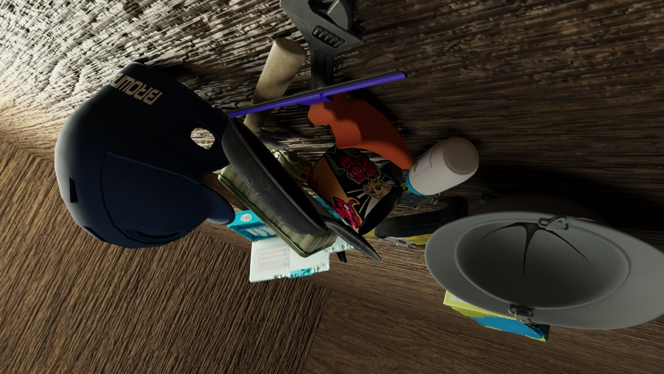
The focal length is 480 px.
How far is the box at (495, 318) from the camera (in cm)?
78.9
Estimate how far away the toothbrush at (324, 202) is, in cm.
72.1
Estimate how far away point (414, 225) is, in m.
0.808
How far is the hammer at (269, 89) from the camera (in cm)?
57.5
